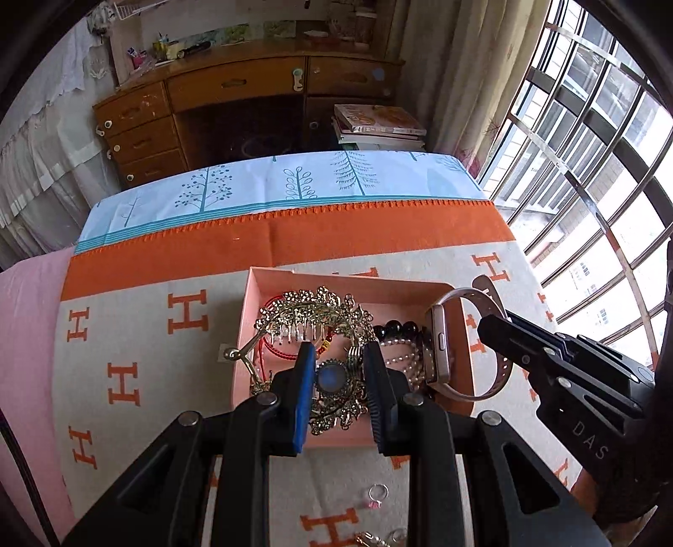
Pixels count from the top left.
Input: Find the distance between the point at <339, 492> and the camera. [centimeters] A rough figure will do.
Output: 16
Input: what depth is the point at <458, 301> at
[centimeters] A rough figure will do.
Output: 20
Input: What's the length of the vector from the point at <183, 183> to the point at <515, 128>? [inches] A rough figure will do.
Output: 37
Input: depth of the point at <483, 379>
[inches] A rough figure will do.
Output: 8
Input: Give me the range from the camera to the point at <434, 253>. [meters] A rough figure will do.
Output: 0.28
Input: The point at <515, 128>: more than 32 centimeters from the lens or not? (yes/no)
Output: Yes
